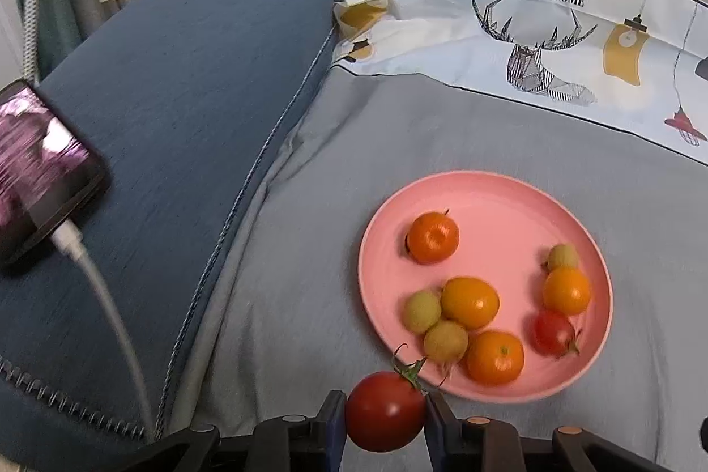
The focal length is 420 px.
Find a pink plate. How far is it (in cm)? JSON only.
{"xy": [491, 207], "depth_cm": 35.4}
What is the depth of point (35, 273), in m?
0.149
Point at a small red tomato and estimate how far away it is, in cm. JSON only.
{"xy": [554, 335], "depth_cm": 28.8}
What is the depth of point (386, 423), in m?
0.129
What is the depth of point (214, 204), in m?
0.280
